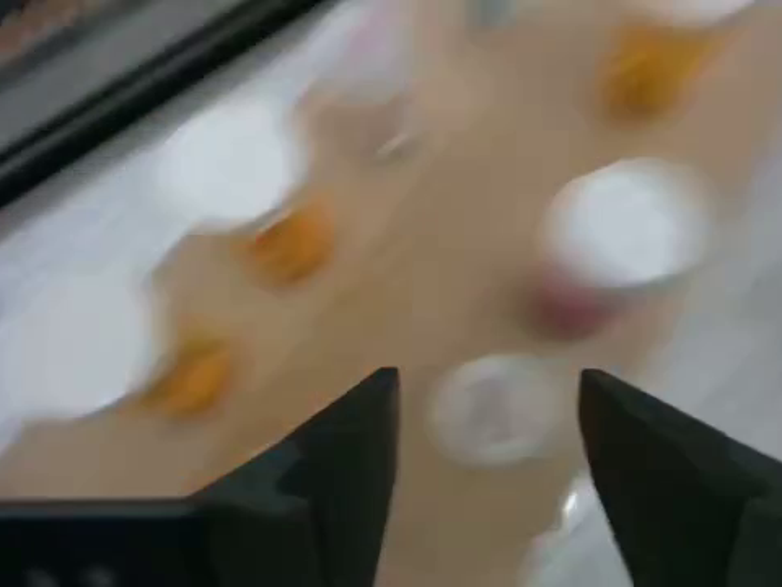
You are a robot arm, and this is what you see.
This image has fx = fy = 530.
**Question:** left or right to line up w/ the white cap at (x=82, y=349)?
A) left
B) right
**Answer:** A

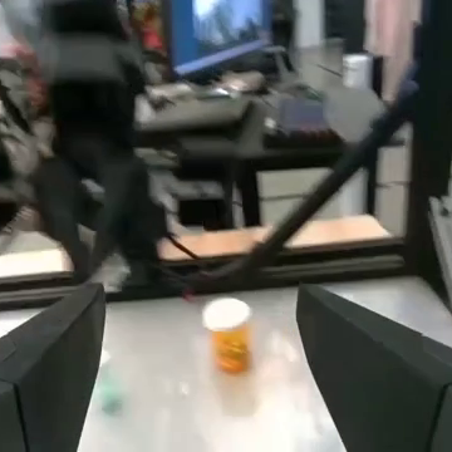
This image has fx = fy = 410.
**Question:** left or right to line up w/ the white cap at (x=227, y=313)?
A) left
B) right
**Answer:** B

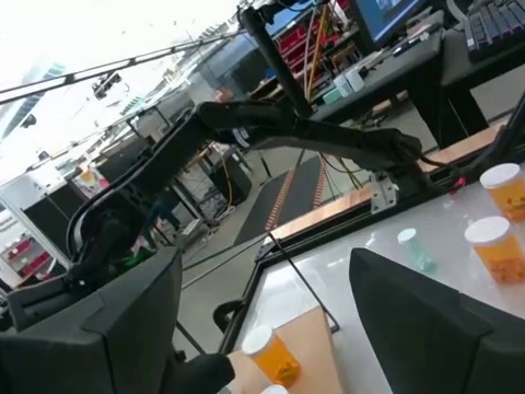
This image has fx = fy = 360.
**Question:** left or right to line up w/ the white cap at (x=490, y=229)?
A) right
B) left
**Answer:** A

